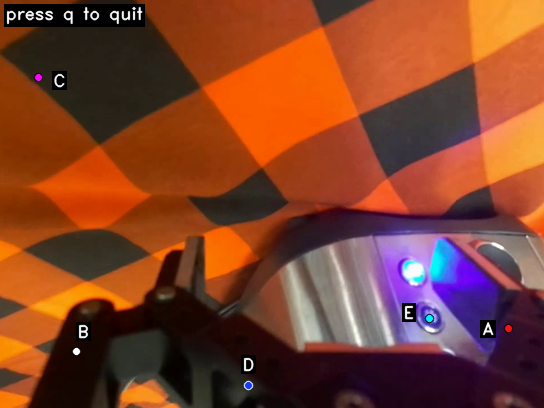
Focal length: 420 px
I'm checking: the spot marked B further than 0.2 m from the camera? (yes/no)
no

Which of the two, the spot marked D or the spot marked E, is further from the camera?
the spot marked E

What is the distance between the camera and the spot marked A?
around 0.099 m

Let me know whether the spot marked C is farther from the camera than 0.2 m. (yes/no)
no

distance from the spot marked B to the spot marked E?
around 0.122 m

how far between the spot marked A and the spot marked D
around 0.061 m

